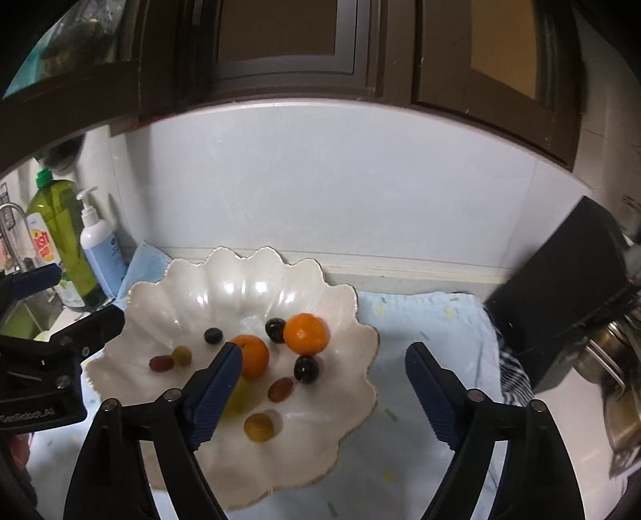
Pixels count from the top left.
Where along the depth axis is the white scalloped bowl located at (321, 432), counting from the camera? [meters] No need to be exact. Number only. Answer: 0.17
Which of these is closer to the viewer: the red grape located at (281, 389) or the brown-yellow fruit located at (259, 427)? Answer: brown-yellow fruit
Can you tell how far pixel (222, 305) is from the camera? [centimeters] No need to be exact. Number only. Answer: 29
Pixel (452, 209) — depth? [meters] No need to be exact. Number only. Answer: 0.27
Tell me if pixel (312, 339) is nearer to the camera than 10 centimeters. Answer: Nope.
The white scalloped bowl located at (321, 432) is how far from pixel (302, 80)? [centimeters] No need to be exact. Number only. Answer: 45
